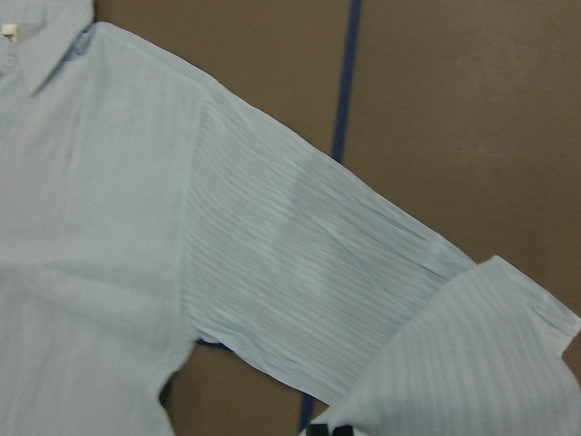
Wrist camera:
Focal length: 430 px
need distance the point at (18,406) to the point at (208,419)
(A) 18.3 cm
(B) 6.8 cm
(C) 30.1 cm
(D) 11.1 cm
(A) 18.3 cm
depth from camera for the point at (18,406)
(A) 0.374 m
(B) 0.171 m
(A) 0.374 m
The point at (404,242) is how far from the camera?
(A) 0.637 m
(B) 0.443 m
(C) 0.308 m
(C) 0.308 m
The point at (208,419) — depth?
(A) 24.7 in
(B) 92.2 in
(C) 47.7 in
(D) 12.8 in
(D) 12.8 in
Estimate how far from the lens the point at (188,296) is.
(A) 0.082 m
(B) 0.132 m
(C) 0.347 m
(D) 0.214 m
(C) 0.347 m
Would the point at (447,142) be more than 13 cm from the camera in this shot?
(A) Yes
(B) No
(A) Yes
